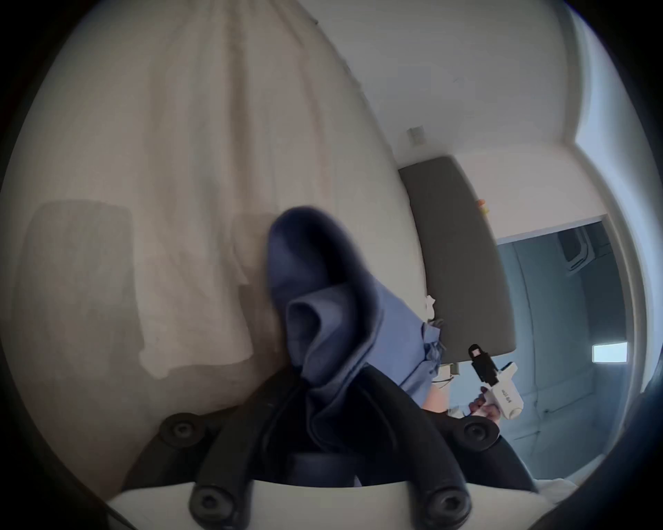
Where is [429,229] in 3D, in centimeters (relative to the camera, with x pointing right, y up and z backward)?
(64.2, 23.6, -117.6)

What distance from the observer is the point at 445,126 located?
103.7 cm

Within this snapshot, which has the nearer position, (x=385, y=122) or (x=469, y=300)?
(x=469, y=300)

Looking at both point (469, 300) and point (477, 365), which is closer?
point (477, 365)

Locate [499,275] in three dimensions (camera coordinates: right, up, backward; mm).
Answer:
(946, -54, -844)

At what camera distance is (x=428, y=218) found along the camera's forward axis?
3.960 feet

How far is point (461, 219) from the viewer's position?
107.7cm

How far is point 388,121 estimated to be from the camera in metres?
1.085

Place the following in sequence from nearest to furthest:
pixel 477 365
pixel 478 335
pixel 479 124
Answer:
pixel 477 365
pixel 478 335
pixel 479 124

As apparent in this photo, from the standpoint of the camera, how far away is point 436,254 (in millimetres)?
1099

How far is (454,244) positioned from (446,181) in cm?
53.7

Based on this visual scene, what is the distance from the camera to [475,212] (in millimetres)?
1034

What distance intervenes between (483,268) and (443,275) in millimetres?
251

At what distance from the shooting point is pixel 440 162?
4.268 ft

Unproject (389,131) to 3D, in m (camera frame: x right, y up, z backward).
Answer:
(0.413, 0.969, -1.161)

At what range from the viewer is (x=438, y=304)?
99.6 centimetres

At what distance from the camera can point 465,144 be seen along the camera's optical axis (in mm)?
1132

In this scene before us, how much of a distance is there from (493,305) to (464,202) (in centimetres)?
70.6

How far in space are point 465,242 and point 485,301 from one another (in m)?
0.379

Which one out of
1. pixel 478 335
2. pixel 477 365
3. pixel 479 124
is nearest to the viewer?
pixel 477 365

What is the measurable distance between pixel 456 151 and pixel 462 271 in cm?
103.3

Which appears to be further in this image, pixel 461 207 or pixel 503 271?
pixel 461 207

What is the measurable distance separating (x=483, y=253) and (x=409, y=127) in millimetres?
994
